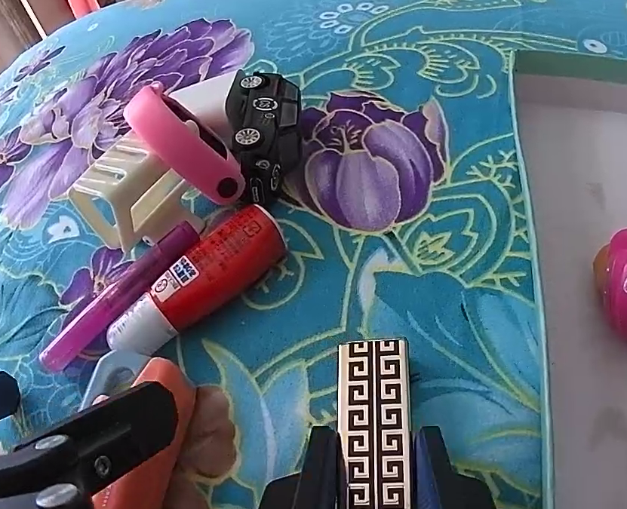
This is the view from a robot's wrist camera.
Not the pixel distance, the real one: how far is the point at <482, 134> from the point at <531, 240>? 92 mm
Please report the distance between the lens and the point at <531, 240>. 121 mm
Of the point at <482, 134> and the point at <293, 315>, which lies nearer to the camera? the point at <293, 315>
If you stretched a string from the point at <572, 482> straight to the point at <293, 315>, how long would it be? 106 mm
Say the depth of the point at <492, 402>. 125 mm
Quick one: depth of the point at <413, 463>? 108 mm
